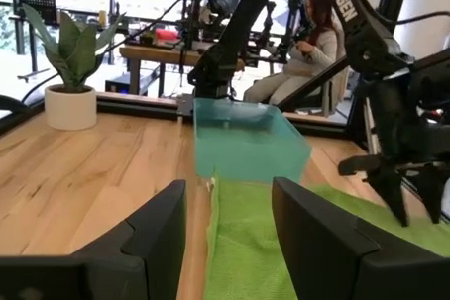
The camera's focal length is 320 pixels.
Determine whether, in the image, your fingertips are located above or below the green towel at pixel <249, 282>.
above

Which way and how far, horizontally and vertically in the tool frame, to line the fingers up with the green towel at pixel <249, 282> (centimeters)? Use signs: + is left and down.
(-3.9, 18.1)

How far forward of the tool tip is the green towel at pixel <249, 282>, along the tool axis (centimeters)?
14.5

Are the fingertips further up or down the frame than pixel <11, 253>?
up

